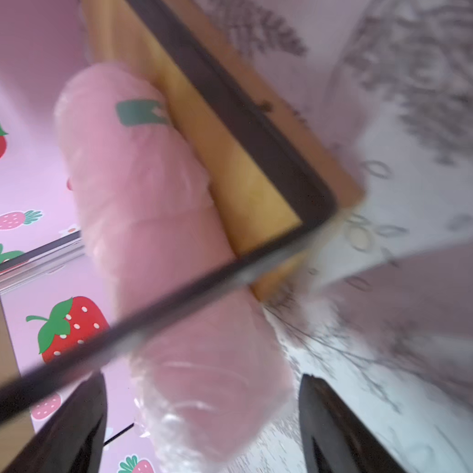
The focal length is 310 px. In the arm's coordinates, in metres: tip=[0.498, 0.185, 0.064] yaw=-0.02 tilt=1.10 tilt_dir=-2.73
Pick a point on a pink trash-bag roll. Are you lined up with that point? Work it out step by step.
Pink trash-bag roll: pixel (133, 151)
Going straight down, the gripper lands at: (200, 400)
Error right in the picture ≈ -0.068 m
Error up in the picture ≈ 0.040 m
Picture right, in the arm's axes = (cos(yaw), sin(yaw)) = (cos(-0.02), sin(-0.02)) = (1.000, -0.020)
Picture up, in the arm's axes = (-sin(yaw), cos(yaw)) = (0.020, 1.000)
Move = error right × picture right + error up × picture up = -0.068 × (1.000, -0.020) + 0.040 × (0.020, 1.000) = (-0.067, 0.041) m
Target = tip + move = (0.498, 0.185) + (-0.067, 0.041) = (0.431, 0.226) m
Distance to move = √((-0.067)² + 0.041²) = 0.079 m
Lined up (within 0.02 m)? 0.079 ≥ 0.02, so no
